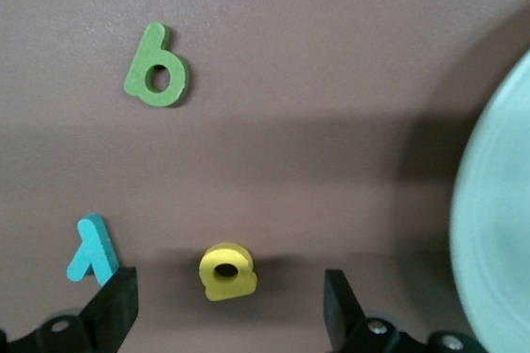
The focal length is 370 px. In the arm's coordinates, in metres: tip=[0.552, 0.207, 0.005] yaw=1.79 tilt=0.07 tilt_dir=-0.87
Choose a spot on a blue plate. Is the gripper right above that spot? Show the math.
Blue plate: pixel (504, 213)
Spot straight below the gripper: (235, 276)
Gap right in the picture: about 0.119 m
Gap up in the picture: about 0.031 m
Picture right, in the arm's axes = (cos(yaw), sin(yaw)) = (cos(1.79), sin(1.79)) = (-0.217, 0.976)
Picture up, in the arm's axes = (-sin(yaw), cos(yaw)) = (-0.976, -0.217)
Move = gap right * picture right + gap up * picture up = 0.119 * (-0.217, 0.976) + 0.031 * (-0.976, -0.217) = (-0.056, 0.109) m
Target = tip + move = (0.552, 0.207) + (-0.056, 0.109) = (0.496, 0.316) m
Distance to move = sqrt((-0.056)^2 + 0.109^2) = 0.123 m
Lined up (within 0.02 m)? 0.123 >= 0.02, so no
